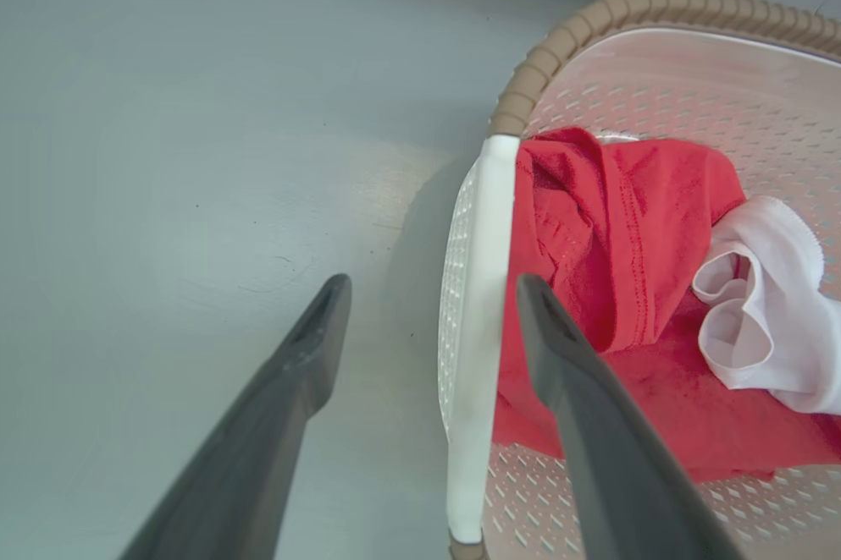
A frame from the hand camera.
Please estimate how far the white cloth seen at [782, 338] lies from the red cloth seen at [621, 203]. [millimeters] Approximately 109 mm.
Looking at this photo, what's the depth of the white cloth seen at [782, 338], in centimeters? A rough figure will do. It's 20 cm away.
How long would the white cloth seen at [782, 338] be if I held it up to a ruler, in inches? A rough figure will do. Looks like 4 in.
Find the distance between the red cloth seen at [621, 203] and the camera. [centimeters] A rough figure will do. It's 20 cm away.
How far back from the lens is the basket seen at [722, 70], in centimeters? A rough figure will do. 17 cm.
